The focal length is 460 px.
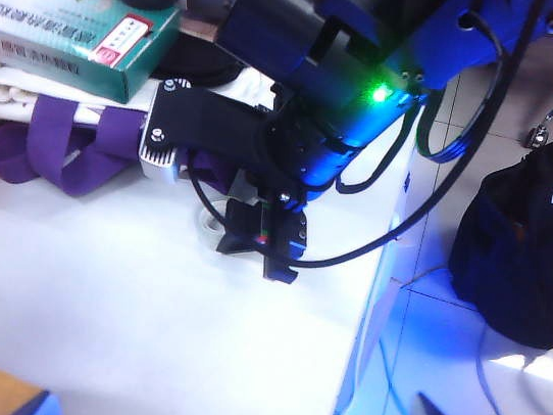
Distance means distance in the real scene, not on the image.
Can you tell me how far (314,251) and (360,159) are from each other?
108 millimetres

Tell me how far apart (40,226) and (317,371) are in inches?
10.45

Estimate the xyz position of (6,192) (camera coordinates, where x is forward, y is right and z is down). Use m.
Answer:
(0.424, -0.246, -0.013)

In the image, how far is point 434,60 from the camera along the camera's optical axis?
214mm

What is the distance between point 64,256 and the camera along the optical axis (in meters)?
0.387

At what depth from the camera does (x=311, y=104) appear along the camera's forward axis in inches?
10.06

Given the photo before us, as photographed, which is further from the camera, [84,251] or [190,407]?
[84,251]

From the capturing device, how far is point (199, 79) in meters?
0.443

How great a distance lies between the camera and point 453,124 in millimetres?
1295

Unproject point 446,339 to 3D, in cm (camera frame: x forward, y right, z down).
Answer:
(88.1, 32.3, 25.1)

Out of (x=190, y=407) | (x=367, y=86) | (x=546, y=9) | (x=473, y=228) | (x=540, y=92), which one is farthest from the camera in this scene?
(x=540, y=92)

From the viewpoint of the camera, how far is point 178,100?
0.300 metres

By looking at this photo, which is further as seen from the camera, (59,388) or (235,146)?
(59,388)

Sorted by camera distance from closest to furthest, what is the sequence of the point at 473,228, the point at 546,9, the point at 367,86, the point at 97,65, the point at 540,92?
the point at 546,9 < the point at 367,86 < the point at 97,65 < the point at 473,228 < the point at 540,92

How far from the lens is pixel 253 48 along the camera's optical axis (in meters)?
0.232

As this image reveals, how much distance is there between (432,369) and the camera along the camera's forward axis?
0.849 meters

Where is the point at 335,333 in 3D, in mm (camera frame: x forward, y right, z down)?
(347, 44, 95)

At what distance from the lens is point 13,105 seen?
39.7 cm

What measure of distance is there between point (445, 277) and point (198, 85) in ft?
2.335

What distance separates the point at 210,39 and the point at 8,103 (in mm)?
192

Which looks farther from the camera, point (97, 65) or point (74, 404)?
point (97, 65)

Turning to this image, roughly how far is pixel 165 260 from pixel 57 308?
89mm

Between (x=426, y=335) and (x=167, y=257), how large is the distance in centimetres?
65.8
